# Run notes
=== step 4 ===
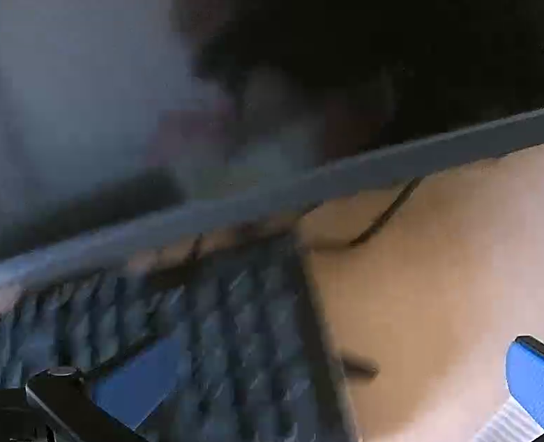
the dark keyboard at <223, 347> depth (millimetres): 251
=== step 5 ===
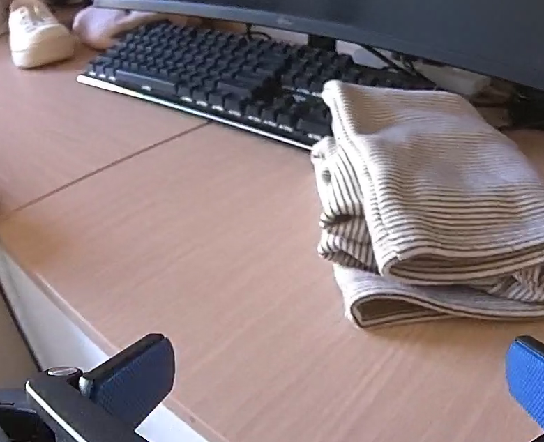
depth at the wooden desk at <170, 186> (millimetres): 407
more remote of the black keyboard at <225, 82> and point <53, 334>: black keyboard at <225, 82>
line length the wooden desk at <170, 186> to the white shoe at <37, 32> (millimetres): 504
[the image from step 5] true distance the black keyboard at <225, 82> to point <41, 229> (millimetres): 255
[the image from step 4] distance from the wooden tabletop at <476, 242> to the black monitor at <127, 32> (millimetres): 236
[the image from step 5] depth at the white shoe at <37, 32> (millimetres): 716
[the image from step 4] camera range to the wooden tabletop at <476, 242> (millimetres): 303
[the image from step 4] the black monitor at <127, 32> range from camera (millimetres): 227
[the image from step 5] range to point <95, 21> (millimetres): 782
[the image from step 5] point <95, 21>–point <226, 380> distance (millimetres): 728
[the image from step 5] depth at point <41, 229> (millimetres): 351
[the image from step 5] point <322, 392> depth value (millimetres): 241
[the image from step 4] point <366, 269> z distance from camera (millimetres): 318
